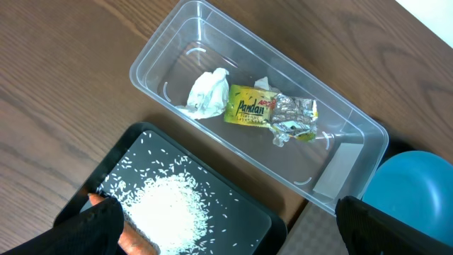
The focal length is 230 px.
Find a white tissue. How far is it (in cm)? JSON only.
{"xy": [208, 95], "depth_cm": 32.6}
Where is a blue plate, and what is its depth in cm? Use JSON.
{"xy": [409, 190], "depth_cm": 40.5}
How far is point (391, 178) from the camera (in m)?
0.400
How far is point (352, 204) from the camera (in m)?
0.086
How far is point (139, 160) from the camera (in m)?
0.340
